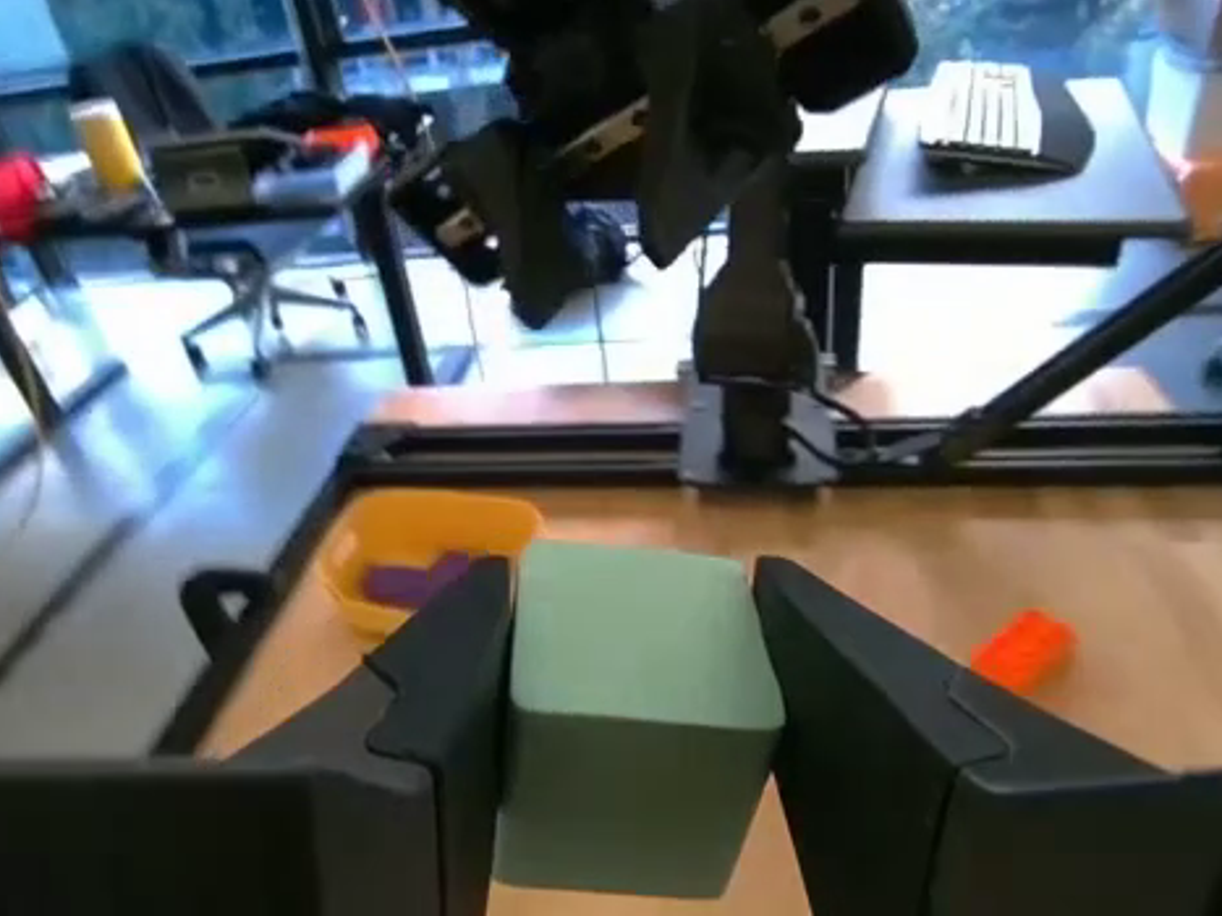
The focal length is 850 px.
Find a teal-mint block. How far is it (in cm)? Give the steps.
Pixel: (629, 700)
Opposite edges: (512, 711), (778, 734)
Size in pixels = sqrt((778 - 512)**2 + (734 - 711)**2) = 267 px
Real size ~ 2.8 cm
Depth = focal length * real size / size in pixels = 850 * 2.8 / 267 = 8.9 cm
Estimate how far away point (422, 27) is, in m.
3.26
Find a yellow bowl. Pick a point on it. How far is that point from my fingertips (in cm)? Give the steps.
Where the fingertips would meet: at (638, 601), depth ~ 11.0 cm
Yellow bowl: at (401, 522), depth ~ 66.7 cm
Ahead = object depth - fingertip depth = 66.7 - 11.0 = 55.7 cm
Right of the fingertips ~ -13.5 cm
Down from the fingertips ~ 3.5 cm
Total distance = sqrt(ahead**2 + right**2 + down**2) = sqrt(55.7**2 + (-13.5)**2 + 3.5**2) = 57.4 cm
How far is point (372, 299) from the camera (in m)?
3.53
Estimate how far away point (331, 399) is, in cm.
295.2
